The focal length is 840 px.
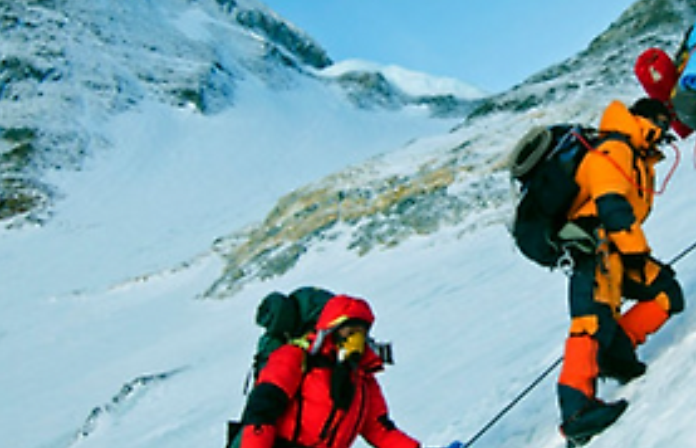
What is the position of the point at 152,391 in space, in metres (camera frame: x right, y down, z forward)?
(-2.76, 2.41, 13.78)

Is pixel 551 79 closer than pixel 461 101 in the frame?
Yes

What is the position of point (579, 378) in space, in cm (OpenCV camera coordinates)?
(123, 82, 443)

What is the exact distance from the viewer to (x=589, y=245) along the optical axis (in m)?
4.71

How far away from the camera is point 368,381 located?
5.22 metres

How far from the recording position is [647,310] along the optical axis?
4965 millimetres

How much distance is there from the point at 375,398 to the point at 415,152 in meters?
18.5

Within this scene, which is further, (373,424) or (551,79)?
(551,79)

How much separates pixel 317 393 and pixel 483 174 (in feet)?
42.9

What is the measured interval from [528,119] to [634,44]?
17.7ft

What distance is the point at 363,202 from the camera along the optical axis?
2007cm

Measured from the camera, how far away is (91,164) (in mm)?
45916

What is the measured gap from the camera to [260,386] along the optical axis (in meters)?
4.69

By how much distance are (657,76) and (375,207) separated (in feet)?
45.0

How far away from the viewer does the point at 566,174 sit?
15.7 feet

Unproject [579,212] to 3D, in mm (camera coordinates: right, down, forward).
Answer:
(1349, -57, 4783)

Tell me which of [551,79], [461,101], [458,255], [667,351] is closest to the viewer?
[667,351]

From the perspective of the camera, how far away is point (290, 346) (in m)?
4.91

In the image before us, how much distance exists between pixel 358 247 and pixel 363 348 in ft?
41.0

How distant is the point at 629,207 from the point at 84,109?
48494 mm

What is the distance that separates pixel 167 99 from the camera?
5253 cm

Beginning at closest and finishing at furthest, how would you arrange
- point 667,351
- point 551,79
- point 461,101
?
point 667,351, point 551,79, point 461,101

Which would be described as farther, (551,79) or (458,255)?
(551,79)
